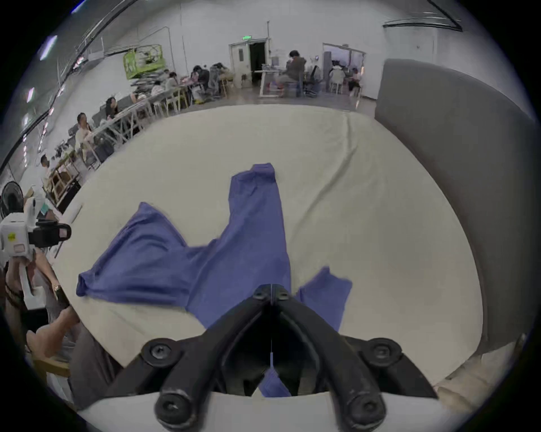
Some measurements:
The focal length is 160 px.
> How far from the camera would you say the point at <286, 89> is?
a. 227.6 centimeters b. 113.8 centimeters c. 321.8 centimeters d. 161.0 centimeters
c. 321.8 centimeters
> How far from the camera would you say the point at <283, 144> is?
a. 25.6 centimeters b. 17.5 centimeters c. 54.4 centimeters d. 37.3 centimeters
c. 54.4 centimeters
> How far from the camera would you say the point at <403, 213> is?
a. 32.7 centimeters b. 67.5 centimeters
a. 32.7 centimeters
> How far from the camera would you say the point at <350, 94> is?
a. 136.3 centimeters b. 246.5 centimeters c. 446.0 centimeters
c. 446.0 centimeters
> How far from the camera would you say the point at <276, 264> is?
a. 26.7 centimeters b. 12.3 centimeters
a. 26.7 centimeters
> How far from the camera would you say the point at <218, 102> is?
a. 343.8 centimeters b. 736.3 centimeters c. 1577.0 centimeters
a. 343.8 centimeters
